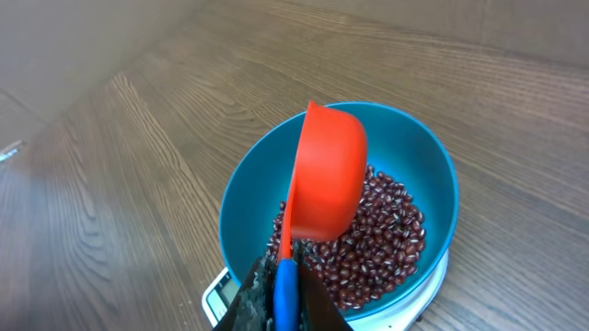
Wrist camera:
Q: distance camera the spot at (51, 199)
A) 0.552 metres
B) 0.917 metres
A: A
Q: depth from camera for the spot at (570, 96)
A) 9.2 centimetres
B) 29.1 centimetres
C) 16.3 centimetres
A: B
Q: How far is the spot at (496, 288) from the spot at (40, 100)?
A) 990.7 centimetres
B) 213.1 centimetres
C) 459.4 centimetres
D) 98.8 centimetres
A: D
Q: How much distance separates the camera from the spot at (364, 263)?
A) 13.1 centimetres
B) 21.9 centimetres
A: B
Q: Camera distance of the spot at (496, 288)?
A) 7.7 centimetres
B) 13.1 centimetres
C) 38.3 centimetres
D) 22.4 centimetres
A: D
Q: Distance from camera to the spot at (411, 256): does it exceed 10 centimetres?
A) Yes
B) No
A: A
